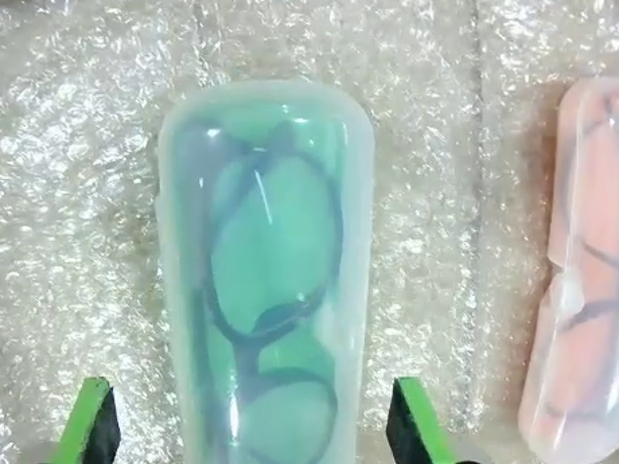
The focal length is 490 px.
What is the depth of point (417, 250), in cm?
16.5
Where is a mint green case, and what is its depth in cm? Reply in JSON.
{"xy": [259, 297], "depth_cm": 14.0}
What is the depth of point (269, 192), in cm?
13.0
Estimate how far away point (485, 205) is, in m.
0.161
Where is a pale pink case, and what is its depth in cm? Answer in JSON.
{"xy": [608, 273], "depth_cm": 15.8}
